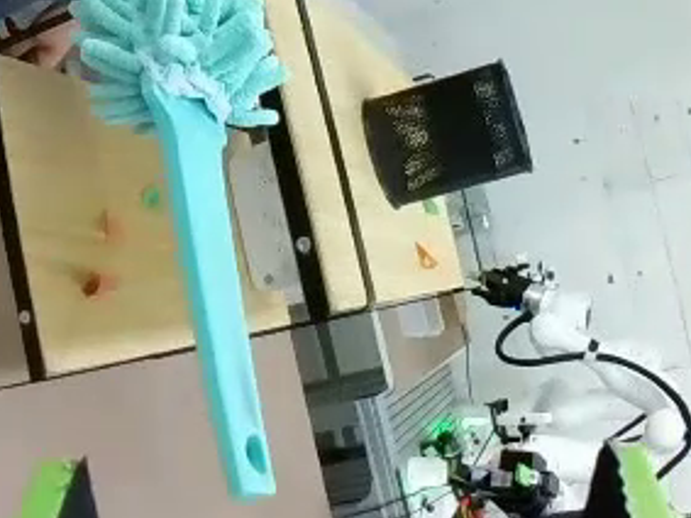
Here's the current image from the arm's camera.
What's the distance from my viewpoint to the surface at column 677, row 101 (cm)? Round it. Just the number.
358
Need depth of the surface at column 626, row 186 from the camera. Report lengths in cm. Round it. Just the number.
367
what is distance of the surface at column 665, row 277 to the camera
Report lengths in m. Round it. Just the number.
3.64
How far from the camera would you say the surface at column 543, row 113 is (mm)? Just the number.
3757
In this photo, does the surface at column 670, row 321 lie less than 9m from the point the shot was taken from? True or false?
True
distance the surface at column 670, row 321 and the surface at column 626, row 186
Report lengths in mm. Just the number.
603
